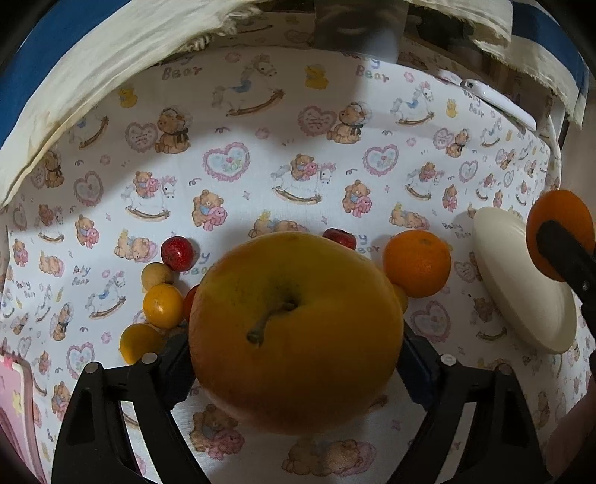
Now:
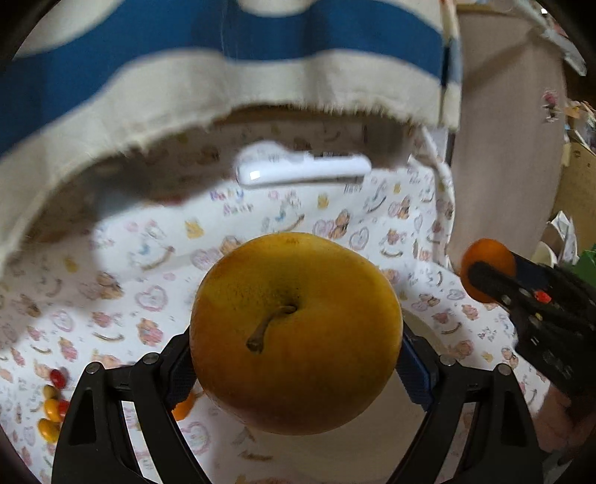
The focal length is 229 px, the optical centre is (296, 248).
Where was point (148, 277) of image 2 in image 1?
[397, 132]
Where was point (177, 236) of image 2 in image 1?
[439, 107]
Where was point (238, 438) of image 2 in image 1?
[472, 318]
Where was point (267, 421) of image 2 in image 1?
on the gripper
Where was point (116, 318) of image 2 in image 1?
[326, 170]
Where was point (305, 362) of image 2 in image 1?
on the gripper
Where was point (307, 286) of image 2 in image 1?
moved
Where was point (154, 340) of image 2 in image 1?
[361, 210]
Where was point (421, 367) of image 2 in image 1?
on the gripper
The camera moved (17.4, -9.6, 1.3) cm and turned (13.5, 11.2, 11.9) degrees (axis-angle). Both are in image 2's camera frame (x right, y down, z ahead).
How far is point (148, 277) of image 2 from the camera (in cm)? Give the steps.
Match in image 1: (397, 132)
Lens distortion: too large to triangulate
Estimated depth ≈ 18.4 cm
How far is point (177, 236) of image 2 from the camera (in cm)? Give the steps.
Match in image 1: (439, 107)
Lens distortion: too large to triangulate
Estimated depth ≈ 18.0 cm
